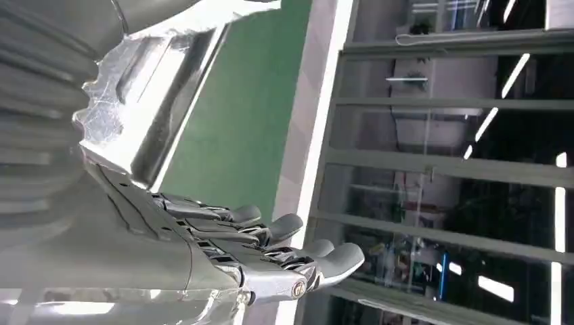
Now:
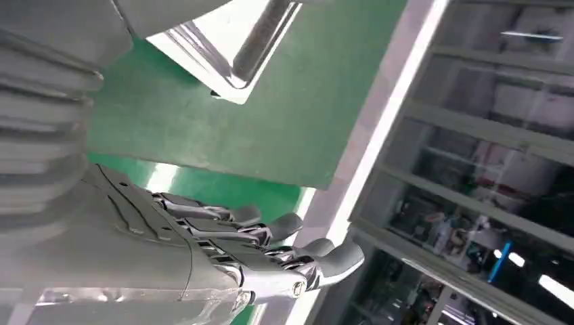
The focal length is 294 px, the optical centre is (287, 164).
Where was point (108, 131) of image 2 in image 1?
out of view
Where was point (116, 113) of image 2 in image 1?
out of view
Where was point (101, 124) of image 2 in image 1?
out of view
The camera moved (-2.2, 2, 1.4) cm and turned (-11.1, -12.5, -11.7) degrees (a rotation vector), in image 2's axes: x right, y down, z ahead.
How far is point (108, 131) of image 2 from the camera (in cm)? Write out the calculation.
In image 1: out of view, so can't triangulate
Estimated depth ≈ 28.9 cm
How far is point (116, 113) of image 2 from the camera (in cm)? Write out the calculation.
In image 1: out of view, so can't triangulate
Estimated depth ≈ 28.9 cm
